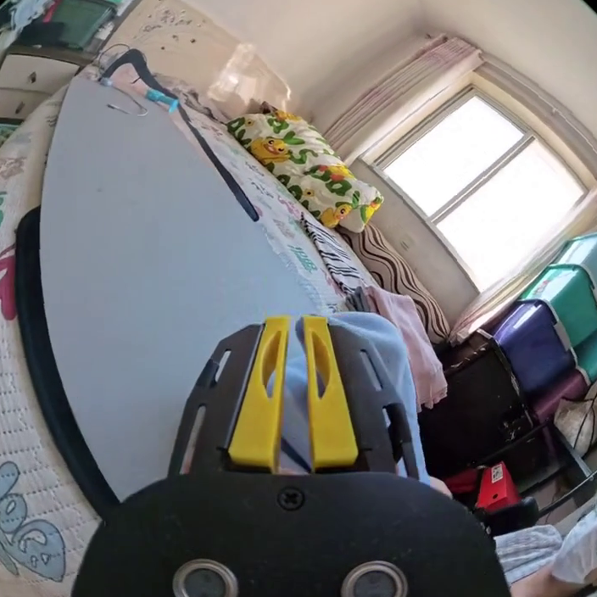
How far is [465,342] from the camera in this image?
3.961 ft

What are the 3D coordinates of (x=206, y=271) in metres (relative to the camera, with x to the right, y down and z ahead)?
(-0.122, -0.036, 0.301)

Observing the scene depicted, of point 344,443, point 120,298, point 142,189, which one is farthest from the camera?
point 142,189

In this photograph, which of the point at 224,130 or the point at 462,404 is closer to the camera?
the point at 462,404

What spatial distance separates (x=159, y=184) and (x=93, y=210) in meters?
0.170

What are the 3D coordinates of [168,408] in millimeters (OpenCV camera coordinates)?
(-101, 84, 156)

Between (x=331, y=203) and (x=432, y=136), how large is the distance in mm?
1523

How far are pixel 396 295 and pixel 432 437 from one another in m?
0.843

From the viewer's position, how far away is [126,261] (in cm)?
21.2

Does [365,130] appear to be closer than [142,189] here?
No

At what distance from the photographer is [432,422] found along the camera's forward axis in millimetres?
998

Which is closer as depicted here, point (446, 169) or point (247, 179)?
point (247, 179)

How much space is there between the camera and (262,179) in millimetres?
984

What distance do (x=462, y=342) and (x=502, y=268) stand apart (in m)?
0.798

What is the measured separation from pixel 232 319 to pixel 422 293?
1.403 m

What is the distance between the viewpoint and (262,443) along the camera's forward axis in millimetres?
61

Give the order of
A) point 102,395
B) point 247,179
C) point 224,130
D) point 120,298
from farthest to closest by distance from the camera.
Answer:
point 224,130
point 247,179
point 120,298
point 102,395

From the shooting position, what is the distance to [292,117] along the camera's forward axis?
1.349 m

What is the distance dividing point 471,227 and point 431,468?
5.734 feet

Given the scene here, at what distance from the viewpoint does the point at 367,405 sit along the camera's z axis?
7.3 cm

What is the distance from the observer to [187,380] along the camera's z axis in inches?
7.27

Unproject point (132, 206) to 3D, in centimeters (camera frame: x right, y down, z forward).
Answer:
(-22.6, -12.9, 26.6)

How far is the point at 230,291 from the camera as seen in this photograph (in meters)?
0.310
